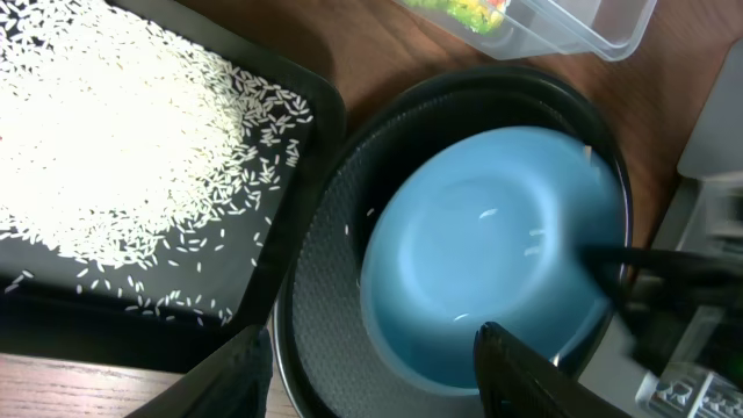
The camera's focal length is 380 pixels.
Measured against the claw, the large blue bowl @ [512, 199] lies right.
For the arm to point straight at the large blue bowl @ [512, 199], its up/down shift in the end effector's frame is 5.4 cm down.
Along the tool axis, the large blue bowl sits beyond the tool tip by 20.7 cm.
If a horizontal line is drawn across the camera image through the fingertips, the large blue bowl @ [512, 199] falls above it.
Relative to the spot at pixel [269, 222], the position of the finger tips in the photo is lower.
